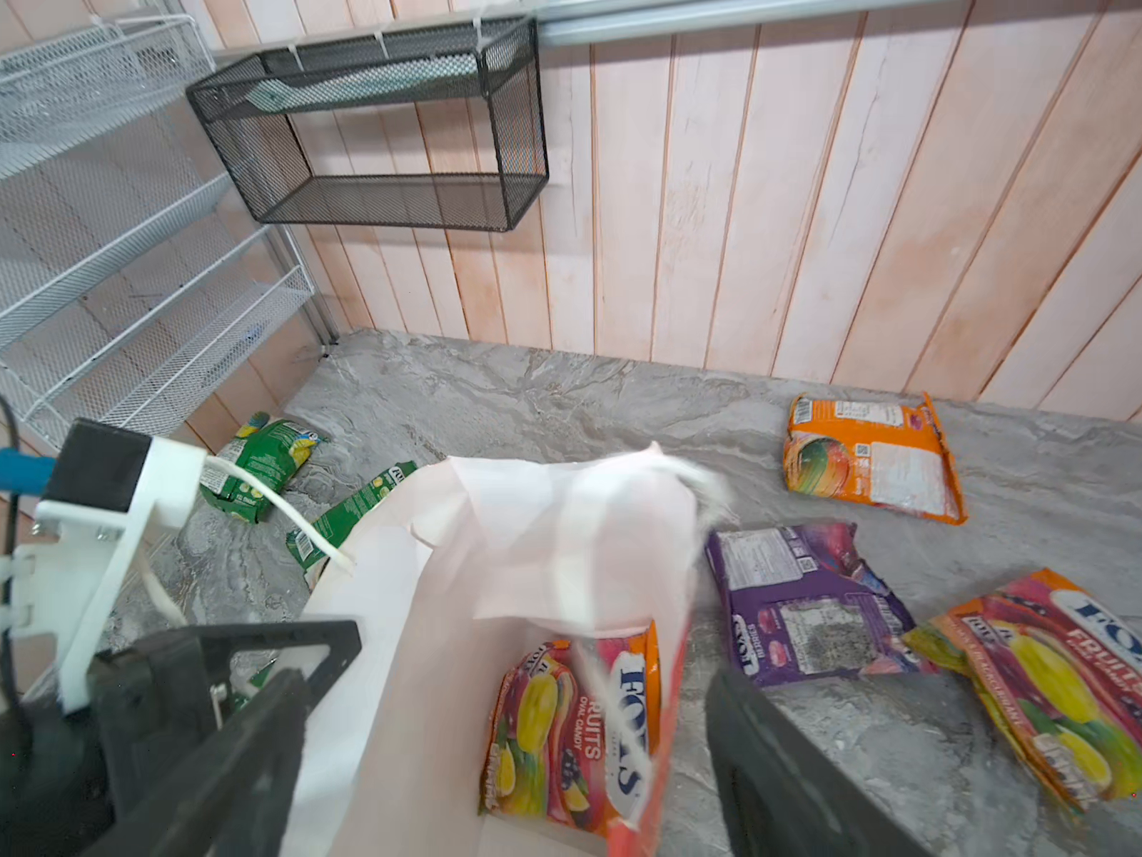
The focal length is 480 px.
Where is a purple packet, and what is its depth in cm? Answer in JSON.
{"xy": [820, 620], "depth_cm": 38.8}
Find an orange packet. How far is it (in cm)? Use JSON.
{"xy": [868, 453], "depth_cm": 47.5}
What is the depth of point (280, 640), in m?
0.202
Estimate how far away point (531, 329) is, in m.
0.706
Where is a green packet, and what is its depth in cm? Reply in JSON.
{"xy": [268, 448], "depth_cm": 62.5}
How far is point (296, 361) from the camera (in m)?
0.822
